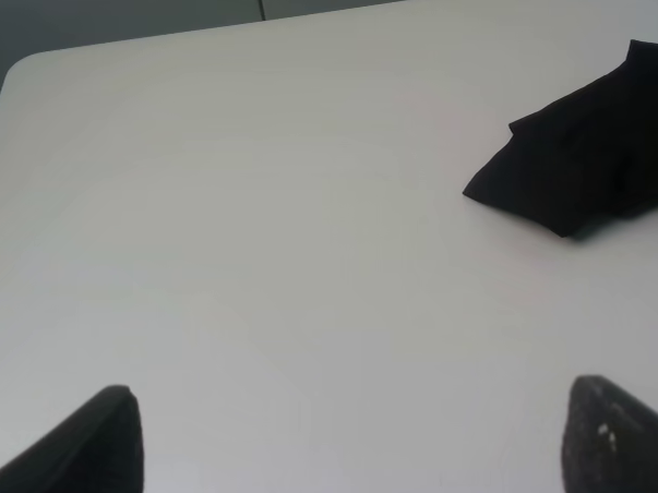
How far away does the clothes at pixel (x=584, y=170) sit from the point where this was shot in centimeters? ~47.4cm.
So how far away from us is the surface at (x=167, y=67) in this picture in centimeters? ~62.5cm.
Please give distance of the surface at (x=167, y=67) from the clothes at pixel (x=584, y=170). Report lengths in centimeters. ~38.3cm.
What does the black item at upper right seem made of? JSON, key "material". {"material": "fabric"}
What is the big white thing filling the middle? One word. Table
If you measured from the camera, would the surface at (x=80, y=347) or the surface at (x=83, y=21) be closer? The surface at (x=80, y=347).
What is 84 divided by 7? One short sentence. 84 divided by 7 is 12.
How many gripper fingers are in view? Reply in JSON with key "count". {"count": 2}
